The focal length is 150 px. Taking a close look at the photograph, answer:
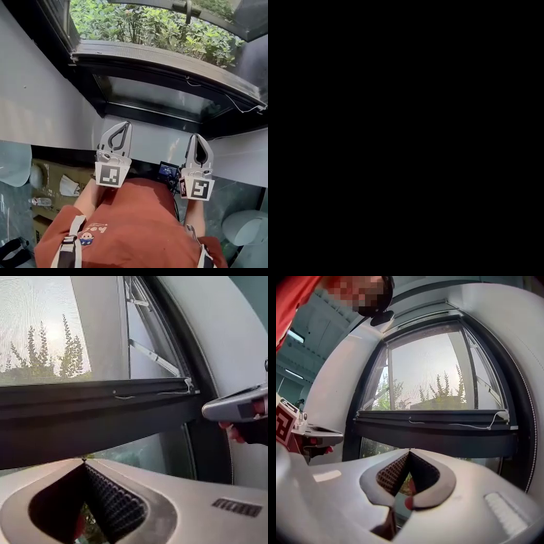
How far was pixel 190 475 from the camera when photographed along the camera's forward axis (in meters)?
0.587

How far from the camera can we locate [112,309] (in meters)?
0.653

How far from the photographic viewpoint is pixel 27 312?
39.5 cm

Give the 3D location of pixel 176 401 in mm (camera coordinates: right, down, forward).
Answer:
(120, -22, 433)

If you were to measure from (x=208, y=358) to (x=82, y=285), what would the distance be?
2.085ft

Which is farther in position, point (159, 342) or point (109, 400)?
point (159, 342)

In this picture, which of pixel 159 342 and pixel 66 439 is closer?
pixel 66 439

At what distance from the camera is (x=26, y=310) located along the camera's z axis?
390 mm

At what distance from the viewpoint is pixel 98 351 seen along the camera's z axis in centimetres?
64.8

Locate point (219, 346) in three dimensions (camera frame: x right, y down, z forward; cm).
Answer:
(30.2, -20.1, 47.1)

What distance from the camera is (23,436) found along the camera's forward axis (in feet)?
0.619

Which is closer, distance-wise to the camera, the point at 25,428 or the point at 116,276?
the point at 25,428

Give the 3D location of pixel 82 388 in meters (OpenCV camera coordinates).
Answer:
(-0.094, -0.039, 0.256)

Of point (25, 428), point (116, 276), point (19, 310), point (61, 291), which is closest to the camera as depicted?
point (25, 428)

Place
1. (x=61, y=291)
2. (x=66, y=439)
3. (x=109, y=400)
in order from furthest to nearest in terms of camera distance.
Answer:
(x=61, y=291) > (x=109, y=400) > (x=66, y=439)

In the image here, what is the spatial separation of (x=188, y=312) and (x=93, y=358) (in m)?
0.451

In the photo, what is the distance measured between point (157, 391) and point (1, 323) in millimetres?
605

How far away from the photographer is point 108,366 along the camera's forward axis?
701mm

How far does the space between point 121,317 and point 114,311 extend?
0.155 feet

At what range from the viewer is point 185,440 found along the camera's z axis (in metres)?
0.589

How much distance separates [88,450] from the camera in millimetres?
258

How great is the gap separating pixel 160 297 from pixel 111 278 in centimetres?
33.0

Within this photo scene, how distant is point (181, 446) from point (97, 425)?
1.431 ft
